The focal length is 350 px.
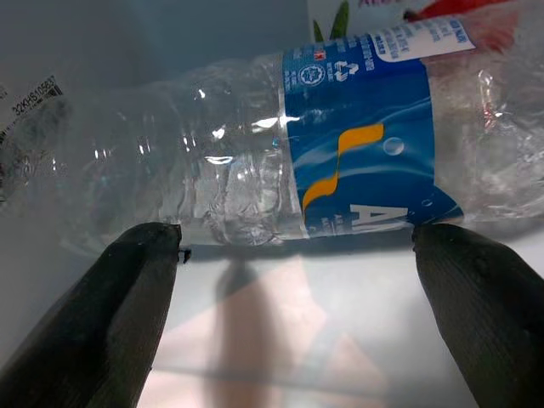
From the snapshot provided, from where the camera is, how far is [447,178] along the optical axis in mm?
87

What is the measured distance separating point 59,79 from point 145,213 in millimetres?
67

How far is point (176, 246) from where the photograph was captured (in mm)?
94

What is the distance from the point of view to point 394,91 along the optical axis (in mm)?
85

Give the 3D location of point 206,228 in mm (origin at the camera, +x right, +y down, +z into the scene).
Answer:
(-21, 8, 110)

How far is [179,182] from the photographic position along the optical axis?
10.4 cm

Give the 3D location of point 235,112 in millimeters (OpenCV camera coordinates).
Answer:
(-11, -27, 103)

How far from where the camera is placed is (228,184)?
10.2 centimetres

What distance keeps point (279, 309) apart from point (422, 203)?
0.06 meters

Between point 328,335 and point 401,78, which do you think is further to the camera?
point 328,335

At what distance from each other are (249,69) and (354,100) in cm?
4.0

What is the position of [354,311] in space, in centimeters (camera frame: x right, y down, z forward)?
(2.8, 3.7, 11.7)

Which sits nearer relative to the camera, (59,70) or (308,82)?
(308,82)

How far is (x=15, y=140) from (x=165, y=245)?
0.07m

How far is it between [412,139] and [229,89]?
2.28 inches

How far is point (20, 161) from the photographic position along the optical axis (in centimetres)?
10.8

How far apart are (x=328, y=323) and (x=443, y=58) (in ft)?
0.28

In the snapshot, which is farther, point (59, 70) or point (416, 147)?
point (59, 70)

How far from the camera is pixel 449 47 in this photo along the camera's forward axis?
0.285 ft

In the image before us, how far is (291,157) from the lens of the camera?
9.3 centimetres

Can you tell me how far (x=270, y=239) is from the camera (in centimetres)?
11.1
